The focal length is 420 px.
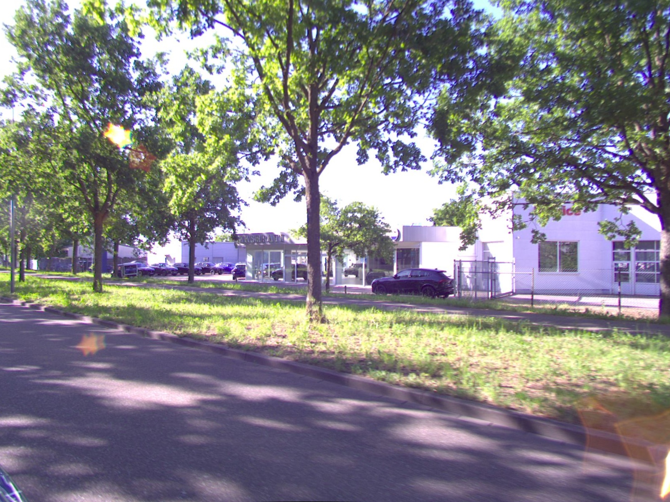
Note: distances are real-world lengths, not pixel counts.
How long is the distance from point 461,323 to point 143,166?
13360mm

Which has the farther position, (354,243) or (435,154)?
(354,243)

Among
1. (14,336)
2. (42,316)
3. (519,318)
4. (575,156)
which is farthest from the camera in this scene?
(575,156)

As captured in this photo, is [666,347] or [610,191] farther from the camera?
[610,191]

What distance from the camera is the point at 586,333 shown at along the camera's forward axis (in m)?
8.37

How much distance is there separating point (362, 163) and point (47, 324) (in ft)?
30.4

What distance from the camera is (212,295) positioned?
664 inches

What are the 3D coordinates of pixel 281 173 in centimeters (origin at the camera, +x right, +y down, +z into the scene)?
(-156, -218, 1199)

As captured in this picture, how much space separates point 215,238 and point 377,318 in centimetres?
2008

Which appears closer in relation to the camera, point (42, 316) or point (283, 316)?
point (283, 316)

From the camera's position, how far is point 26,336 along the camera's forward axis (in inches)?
327

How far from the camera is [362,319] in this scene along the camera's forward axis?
10.1 m

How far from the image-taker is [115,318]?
10.2 m

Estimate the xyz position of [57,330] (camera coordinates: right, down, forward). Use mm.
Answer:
(-6328, 1766, 9192)

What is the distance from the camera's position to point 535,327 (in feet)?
28.7

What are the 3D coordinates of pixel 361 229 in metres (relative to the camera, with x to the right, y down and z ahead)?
(1.18, -0.92, 19.00)

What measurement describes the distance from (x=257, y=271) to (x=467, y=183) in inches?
1147

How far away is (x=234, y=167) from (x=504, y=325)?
702 centimetres

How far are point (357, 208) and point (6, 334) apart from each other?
520 inches

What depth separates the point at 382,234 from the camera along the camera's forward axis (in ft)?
58.6

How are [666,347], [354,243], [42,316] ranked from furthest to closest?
[354,243] → [42,316] → [666,347]

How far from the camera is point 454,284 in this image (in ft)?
60.5

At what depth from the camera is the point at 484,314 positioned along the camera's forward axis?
11.3 m
